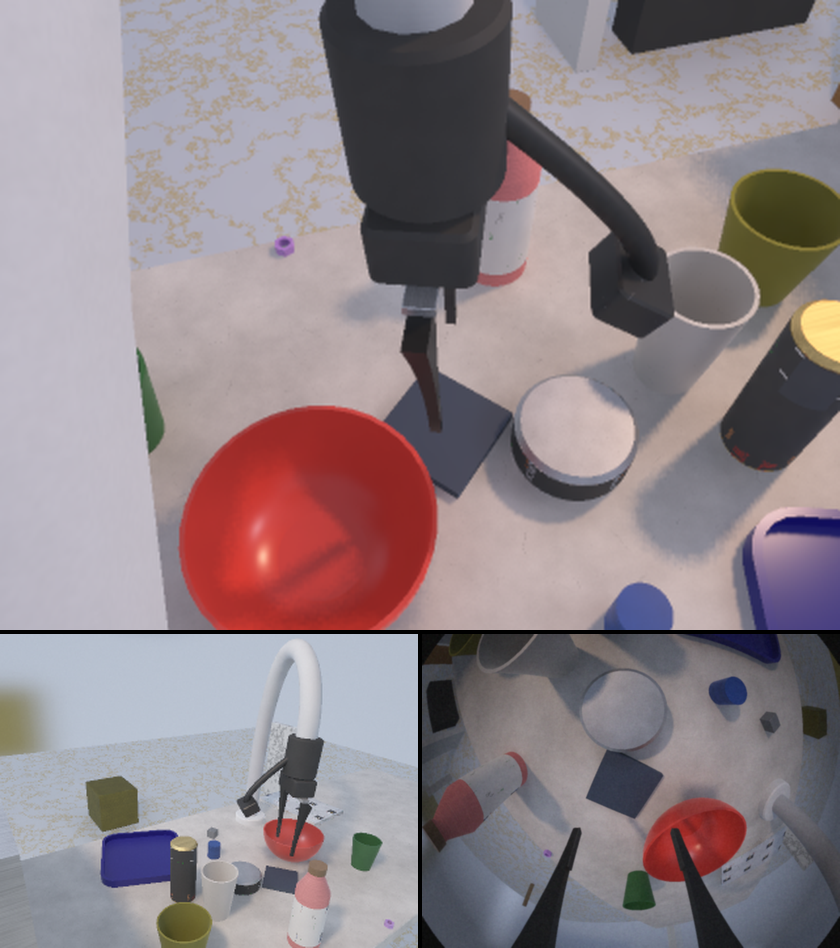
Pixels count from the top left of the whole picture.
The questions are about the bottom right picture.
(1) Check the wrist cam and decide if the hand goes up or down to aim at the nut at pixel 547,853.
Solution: That's a move down.
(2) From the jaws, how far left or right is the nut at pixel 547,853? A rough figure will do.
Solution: That's 17 centimeters left.
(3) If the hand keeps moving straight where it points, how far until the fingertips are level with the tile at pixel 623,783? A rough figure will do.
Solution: Still 8 centimeters.
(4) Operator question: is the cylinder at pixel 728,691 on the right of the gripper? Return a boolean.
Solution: true
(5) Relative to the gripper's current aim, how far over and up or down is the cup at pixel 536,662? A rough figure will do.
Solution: Move the gripper 7 centimeters left and 14 centimeters up.
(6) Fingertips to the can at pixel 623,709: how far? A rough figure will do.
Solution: Looks like 11 centimeters.
